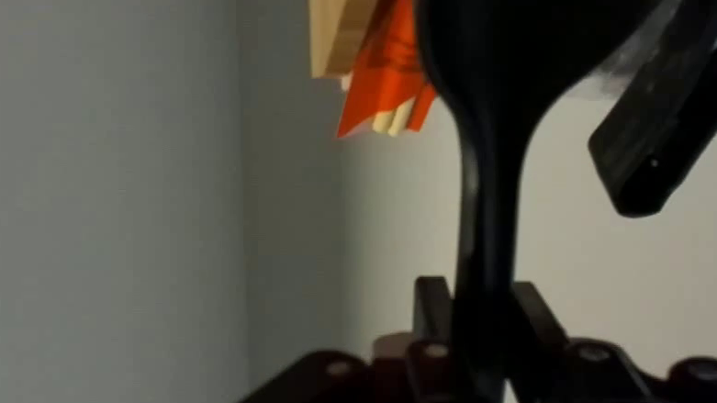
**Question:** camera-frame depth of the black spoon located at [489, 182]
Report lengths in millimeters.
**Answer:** 142 millimeters.

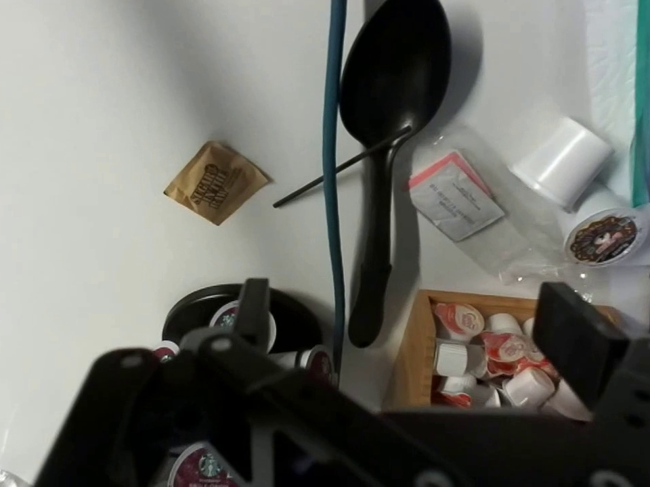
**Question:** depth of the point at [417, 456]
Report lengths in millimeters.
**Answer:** 74 millimeters.

